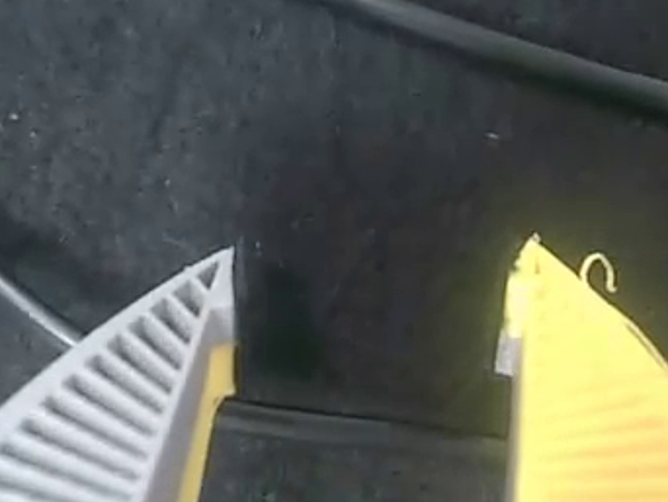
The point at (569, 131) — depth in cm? 13.0 cm from the camera.
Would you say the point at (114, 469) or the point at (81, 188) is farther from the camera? The point at (81, 188), I'd say.
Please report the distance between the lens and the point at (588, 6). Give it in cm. The point at (588, 6) sits about 12.6 cm away.
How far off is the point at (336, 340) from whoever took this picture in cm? I'd estimate 13.7 cm.
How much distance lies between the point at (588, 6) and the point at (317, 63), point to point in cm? 4.0 cm
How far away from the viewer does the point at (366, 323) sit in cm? Around 13.6 cm.
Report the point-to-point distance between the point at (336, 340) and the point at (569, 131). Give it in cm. It comes to 4.7 cm.
